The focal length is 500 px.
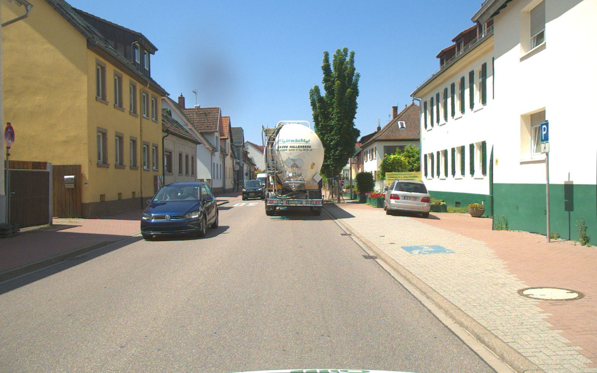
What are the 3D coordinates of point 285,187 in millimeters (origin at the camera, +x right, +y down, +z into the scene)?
(-714, 158, 20359)

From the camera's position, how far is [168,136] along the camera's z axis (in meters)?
33.3

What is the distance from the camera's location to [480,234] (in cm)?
1322

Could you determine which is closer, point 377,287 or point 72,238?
point 377,287

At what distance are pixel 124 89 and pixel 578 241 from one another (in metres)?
20.9

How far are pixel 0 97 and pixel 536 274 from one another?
14302mm

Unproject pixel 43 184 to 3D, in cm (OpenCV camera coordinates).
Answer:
(-860, 2, 1665)

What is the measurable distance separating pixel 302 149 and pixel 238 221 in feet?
12.1

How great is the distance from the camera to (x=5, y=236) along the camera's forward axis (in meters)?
13.6

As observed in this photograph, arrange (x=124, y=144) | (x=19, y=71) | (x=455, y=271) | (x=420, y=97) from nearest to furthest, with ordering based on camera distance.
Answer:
(x=455, y=271), (x=19, y=71), (x=124, y=144), (x=420, y=97)

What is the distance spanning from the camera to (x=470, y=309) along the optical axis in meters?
5.94

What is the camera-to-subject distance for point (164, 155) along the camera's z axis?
3222cm

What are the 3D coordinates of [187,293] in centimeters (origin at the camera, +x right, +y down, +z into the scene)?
(-162, 145, 698)

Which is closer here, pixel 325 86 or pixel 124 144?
pixel 124 144

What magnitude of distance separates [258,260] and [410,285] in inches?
132

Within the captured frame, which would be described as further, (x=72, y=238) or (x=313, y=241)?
(x=72, y=238)

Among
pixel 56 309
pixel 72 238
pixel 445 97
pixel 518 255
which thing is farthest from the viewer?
pixel 445 97

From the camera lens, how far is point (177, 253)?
1108cm

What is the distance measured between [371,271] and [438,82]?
83.9 feet

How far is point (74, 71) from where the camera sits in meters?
20.2

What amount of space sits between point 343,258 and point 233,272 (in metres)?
2.68

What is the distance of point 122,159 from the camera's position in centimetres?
2439

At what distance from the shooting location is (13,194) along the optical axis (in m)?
14.9
